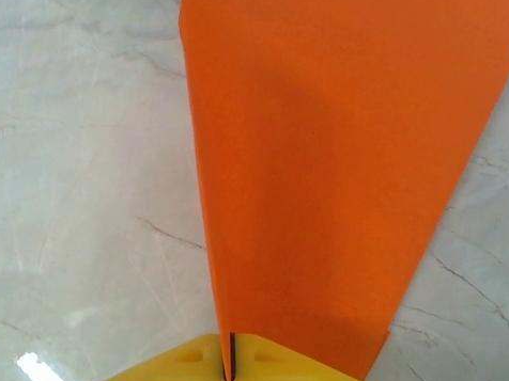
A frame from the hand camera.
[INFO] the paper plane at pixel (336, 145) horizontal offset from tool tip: 1.1 inches right
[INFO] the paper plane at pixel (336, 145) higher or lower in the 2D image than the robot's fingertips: higher
